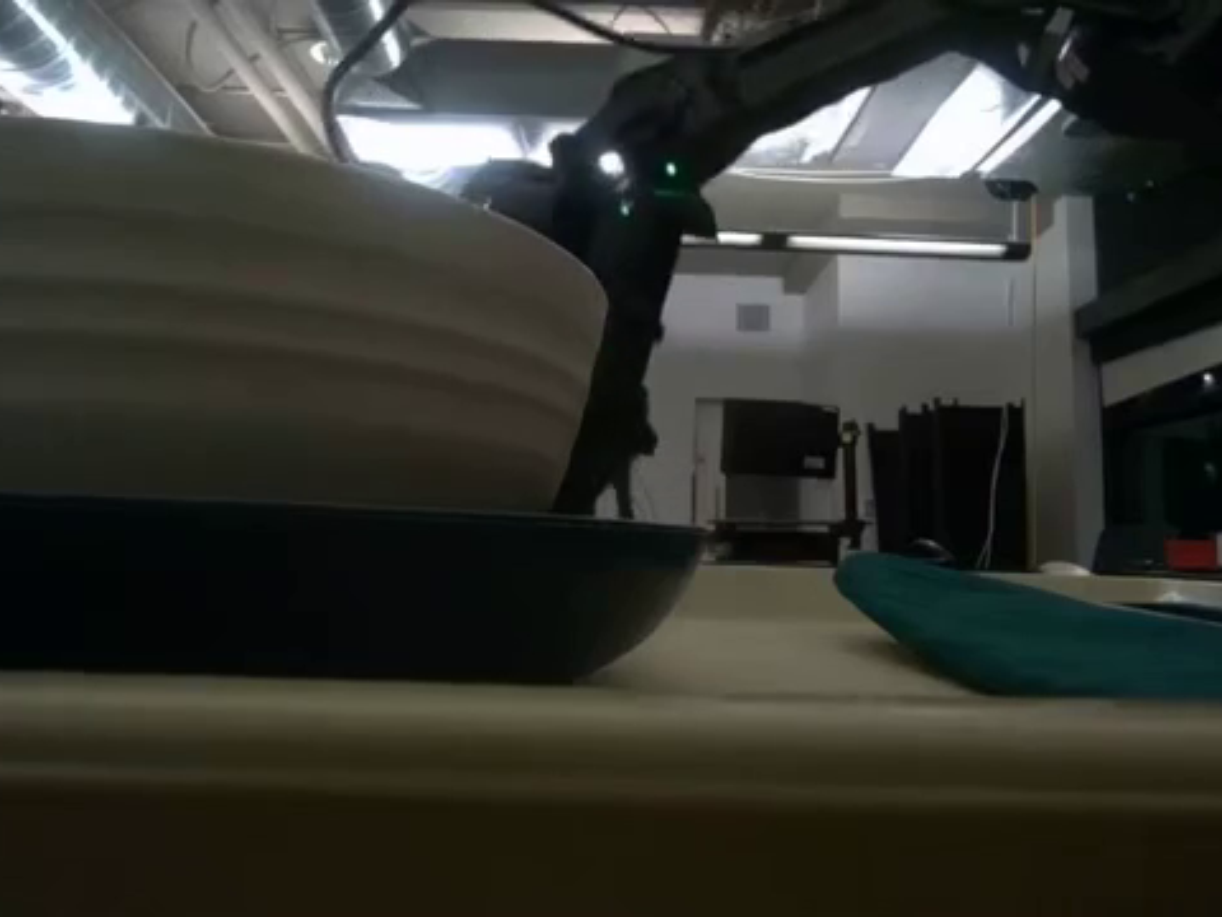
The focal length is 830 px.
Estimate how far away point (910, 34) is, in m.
0.450
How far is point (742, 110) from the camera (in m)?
0.465
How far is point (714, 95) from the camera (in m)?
0.463
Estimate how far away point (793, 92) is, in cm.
46.4
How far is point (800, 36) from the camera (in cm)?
46.5
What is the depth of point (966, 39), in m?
0.468
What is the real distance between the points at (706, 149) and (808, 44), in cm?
7.8
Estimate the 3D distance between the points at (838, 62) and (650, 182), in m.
0.121
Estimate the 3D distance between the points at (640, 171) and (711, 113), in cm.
5.1
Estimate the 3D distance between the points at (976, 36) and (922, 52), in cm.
3.1
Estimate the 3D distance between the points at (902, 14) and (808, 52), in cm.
5.2
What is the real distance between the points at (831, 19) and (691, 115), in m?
0.094
